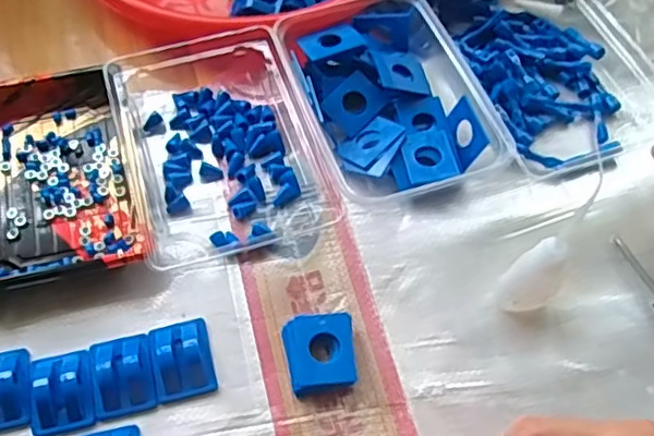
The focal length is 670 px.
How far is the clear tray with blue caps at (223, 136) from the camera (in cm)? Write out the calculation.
Edges: (226, 33), (283, 257)
Real size ≈ 15.4 cm
Size in pixels = √((283 - 226)² + (257 - 33)²) = 231 px
Distance from the camera = focal length × real size / size in pixels = 670 × 15.4 / 231 = 44.7 cm
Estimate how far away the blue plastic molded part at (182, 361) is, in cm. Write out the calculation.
Edges: (175, 324), (189, 399)
Real size ≈ 4.4 cm
Size in pixels = √((189 - 175)² + (399 - 324)²) = 76 px
Distance from the camera = focal length × real size / size in pixels = 670 × 4.4 / 76 = 38.8 cm
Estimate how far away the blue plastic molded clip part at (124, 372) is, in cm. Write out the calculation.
Edges: (117, 338), (130, 415)
Real size ≈ 4.4 cm
Size in pixels = √((130 - 117)² + (415 - 338)²) = 78 px
Distance from the camera = focal length × real size / size in pixels = 670 × 4.4 / 78 = 37.8 cm
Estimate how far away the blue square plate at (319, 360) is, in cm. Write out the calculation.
Edges: (314, 314), (330, 391)
Real size ≈ 4.5 cm
Size in pixels = √((330 - 314)² + (391 - 314)²) = 79 px
Distance from the camera = focal length × real size / size in pixels = 670 × 4.5 / 79 = 38.2 cm
